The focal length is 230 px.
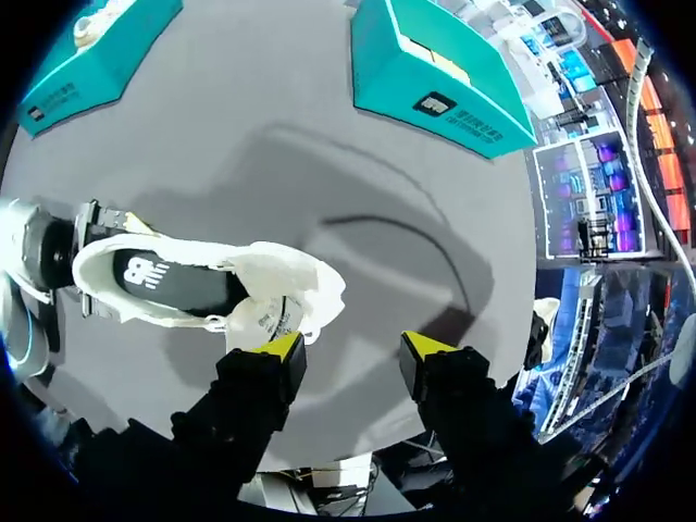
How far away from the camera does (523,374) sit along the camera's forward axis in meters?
1.267

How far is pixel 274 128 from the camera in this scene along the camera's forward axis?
268 mm

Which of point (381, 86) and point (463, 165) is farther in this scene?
point (463, 165)

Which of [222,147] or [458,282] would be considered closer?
[222,147]

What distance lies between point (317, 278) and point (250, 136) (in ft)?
0.674

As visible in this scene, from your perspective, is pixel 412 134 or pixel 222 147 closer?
pixel 222 147

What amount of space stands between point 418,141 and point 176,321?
0.446m

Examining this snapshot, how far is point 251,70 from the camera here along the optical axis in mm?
249

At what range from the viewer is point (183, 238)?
0.222 m

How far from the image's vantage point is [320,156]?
0.963ft

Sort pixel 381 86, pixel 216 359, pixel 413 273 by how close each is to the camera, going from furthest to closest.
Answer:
pixel 413 273 > pixel 381 86 > pixel 216 359

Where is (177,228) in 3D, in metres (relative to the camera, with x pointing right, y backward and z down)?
(-0.211, -0.219, -0.026)

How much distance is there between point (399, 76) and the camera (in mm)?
235

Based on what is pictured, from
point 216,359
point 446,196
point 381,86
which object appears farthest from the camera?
point 446,196

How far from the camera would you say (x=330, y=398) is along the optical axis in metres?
0.289

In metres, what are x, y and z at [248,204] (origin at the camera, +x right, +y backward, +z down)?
(-0.127, -0.256, -0.055)

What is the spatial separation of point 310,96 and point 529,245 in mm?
661

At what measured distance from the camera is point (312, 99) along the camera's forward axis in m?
0.289

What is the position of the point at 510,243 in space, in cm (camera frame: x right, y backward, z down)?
(39.2, -47.7, -1.8)

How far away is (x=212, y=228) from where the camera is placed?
0.238m

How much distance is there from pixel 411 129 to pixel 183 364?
1.661ft

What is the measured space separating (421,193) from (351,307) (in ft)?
0.699

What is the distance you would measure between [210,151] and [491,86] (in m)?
0.645
